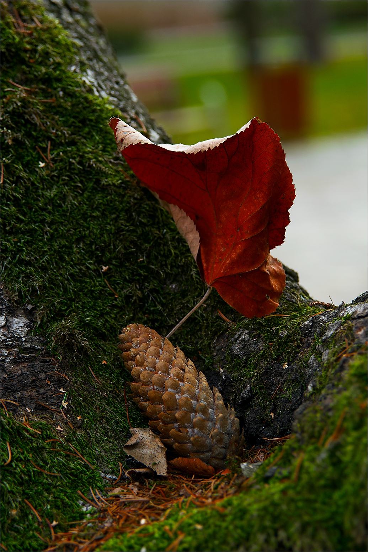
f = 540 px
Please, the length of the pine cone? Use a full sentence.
Lengthwise, the pine cone comes in at around 9.5 cm.
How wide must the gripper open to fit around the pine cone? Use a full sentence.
The physical width of the pine cone comes out to 4.2 cm.
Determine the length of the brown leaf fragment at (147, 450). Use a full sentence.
Based on the photo, the length of the brown leaf fragment at (147, 450) is estimated at 3.3 cm.
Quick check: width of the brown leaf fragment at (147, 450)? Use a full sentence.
A gripper closing on the brown leaf fragment at (147, 450) needs an opening of about 1.8 cm.
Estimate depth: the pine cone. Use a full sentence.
The scene depth at the pine cone is 31.0 cm.
